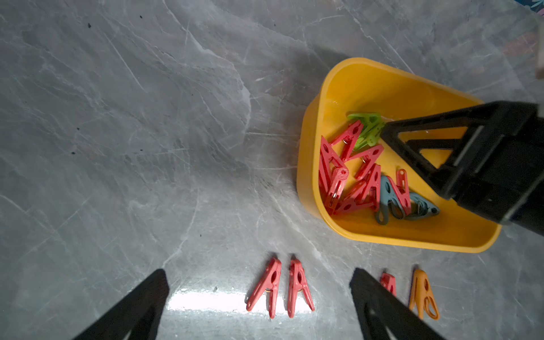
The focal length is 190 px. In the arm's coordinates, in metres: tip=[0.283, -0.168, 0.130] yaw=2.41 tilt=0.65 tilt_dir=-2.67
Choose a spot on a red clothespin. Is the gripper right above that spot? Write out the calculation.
Red clothespin: at (269, 282)
Going straight down, the gripper lands at: (235, 234)
Offset right in the image ≈ 0.036 m
Offset up in the image ≈ -0.047 m
Image right, in the arm's axes = (cos(yaw), sin(yaw)) = (cos(2.41), sin(2.41)) = (-0.744, 0.668)
Image up, in the arm's axes = (-sin(yaw), cos(yaw)) = (-0.668, -0.744)
Move = offset right · image right + offset up · image up = 0.036 · (-0.744, 0.668) + (-0.047) · (-0.668, -0.744) = (0.005, 0.059) m
Target = tip + move = (0.283, -0.168) + (0.005, 0.059) = (0.288, -0.109) m
Distance to move = √(0.005² + 0.059²) = 0.059 m
Lined up (within 0.02 m)? 0.059 ≥ 0.02, so no
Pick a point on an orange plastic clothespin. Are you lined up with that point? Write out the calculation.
Orange plastic clothespin: at (422, 298)
Going straight down, the gripper lands at: (235, 234)
Offset right in the image ≈ 0.242 m
Offset up in the image ≈ -0.085 m
Image right, in the arm's axes = (cos(yaw), sin(yaw)) = (cos(2.41), sin(2.41)) = (-0.744, 0.668)
Image up, in the arm's axes = (-sin(yaw), cos(yaw)) = (-0.668, -0.744)
Move = offset right · image right + offset up · image up = 0.242 · (-0.744, 0.668) + (-0.085) · (-0.668, -0.744) = (-0.123, 0.225) m
Target = tip + move = (0.283, -0.168) + (-0.123, 0.225) = (0.160, 0.057) m
Distance to move = √((-0.123)² + 0.225²) = 0.256 m
Lined up (within 0.02 m)? 0.256 ≥ 0.02, so no
